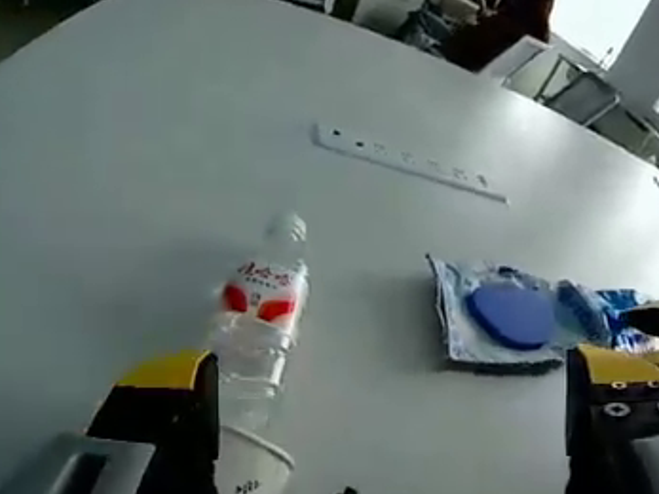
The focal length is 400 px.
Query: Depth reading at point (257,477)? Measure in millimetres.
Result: 166 mm.
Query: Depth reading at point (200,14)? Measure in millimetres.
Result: 642 mm.
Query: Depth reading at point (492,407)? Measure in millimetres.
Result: 297 mm.
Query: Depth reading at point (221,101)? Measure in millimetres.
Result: 469 mm.
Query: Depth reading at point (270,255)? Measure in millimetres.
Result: 269 mm.
